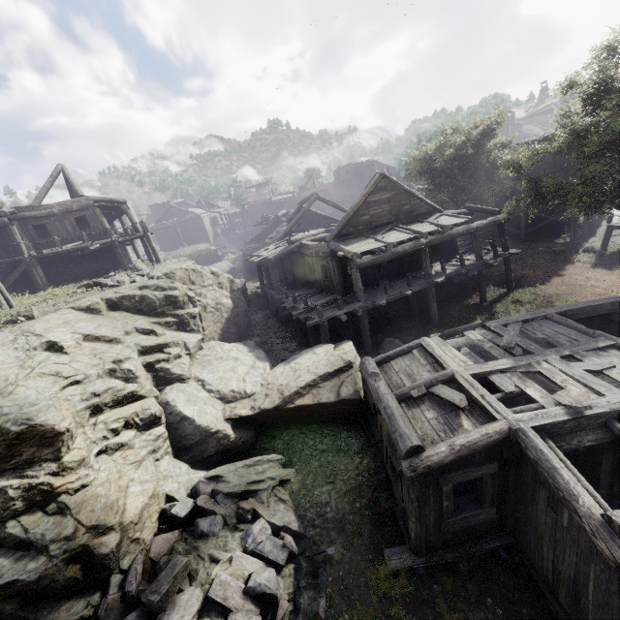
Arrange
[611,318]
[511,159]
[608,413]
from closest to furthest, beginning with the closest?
[608,413], [611,318], [511,159]

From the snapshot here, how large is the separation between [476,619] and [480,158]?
2955 centimetres

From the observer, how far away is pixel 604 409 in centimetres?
650

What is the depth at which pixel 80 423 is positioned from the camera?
8.67m

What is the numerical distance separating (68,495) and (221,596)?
4317 millimetres

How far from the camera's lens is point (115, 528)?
7.53 m

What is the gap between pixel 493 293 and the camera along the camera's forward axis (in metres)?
21.0

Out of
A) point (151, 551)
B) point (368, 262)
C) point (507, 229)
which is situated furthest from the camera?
point (507, 229)

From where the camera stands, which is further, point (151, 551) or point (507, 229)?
point (507, 229)

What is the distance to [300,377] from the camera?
486 inches

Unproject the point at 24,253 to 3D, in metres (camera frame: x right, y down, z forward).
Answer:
(-17.36, -3.45, 18.86)

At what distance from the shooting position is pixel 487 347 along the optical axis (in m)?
9.81

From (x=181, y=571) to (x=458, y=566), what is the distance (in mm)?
6322

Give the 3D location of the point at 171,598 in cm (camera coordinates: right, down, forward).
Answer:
(-297, 621, 668)

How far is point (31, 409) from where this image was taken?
295 inches

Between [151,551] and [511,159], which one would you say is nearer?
[151,551]

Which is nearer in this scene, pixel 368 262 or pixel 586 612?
pixel 586 612

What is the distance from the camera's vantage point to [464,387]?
803 centimetres

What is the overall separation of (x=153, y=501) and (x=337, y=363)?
747 cm

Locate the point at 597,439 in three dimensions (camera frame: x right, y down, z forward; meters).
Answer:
(6.05, 2.72, 6.53)

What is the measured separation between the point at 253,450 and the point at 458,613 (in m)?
7.51

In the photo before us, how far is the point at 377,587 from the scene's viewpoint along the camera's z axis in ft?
23.4

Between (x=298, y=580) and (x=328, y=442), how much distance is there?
4.49 m
